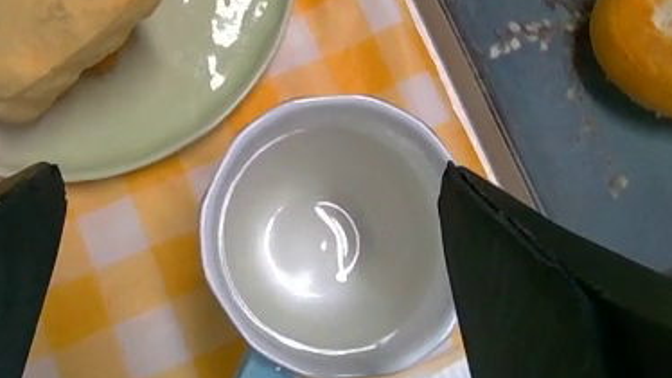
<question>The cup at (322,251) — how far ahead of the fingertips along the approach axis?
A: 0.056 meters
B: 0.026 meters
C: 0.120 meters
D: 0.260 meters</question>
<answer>A</answer>
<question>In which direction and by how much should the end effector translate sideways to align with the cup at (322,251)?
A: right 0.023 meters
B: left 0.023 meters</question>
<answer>A</answer>
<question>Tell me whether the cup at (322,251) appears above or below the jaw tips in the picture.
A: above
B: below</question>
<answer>B</answer>
